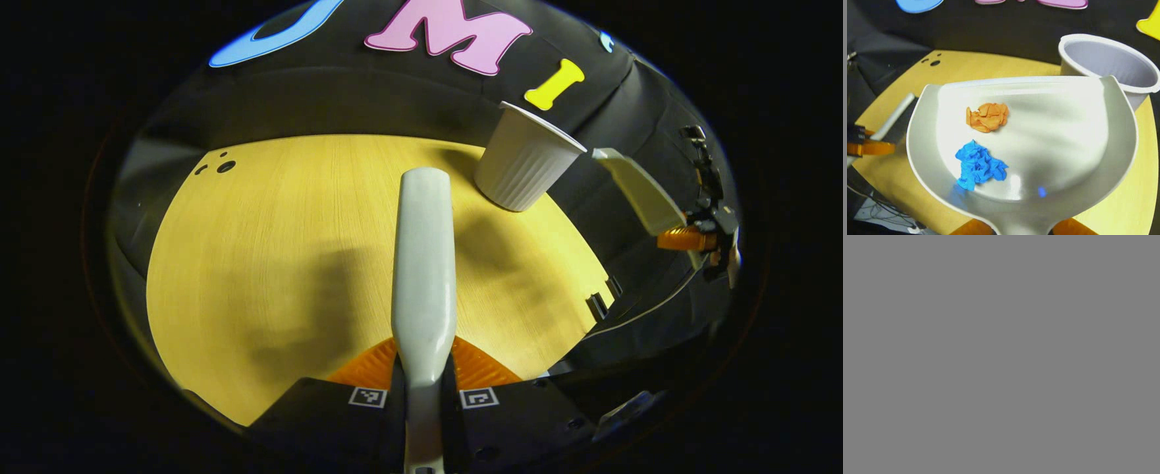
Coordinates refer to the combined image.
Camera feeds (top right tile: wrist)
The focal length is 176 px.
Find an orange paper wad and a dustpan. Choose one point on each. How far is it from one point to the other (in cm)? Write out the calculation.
Orange paper wad: pixel (987, 117), depth ≈ 17.5 cm
Dustpan: pixel (1053, 150), depth ≈ 16.5 cm
Difference across the image ≈ 7.4 cm
Depth difference = 17.5 - 16.5 = 1.0 cm
Total distance = √(difference across the image² + depth difference²) = √(7.4² + 1.0²) = 7.5 cm
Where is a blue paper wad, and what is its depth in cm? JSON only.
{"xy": [979, 165], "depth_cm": 15.7}
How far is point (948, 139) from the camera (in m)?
0.170
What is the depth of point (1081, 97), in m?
0.173
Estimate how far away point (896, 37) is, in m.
0.528
